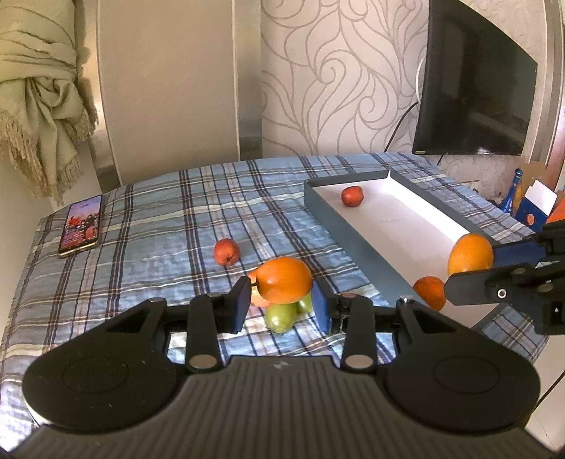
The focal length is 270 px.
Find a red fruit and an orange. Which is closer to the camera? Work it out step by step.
Red fruit: pixel (226, 250), depth ≈ 28.5 cm
Orange: pixel (285, 278), depth ≈ 14.4 cm
Depths: 14.4 < 28.5
Closer: orange
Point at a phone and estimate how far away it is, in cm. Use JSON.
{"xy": [81, 231], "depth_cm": 32.9}
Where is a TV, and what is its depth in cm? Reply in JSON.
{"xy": [479, 78], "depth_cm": 60.7}
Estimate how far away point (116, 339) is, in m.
0.061
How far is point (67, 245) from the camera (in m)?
0.301
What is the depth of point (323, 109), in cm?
63.6
